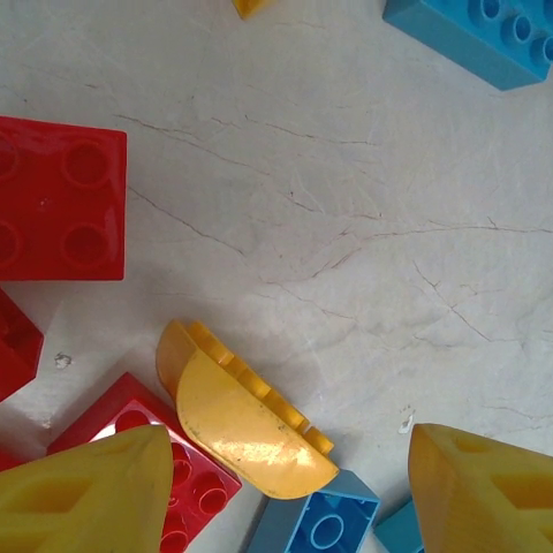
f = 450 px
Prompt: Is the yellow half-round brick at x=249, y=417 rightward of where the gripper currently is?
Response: nope

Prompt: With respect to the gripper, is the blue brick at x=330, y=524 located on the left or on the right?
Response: right

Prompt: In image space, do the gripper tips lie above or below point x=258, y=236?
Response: below

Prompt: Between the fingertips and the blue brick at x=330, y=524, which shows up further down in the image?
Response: the blue brick at x=330, y=524

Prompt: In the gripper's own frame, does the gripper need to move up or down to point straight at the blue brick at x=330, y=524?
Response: down

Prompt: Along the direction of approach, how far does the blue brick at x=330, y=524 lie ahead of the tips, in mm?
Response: about 35 mm

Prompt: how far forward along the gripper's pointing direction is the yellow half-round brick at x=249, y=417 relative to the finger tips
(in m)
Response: about 0.026 m

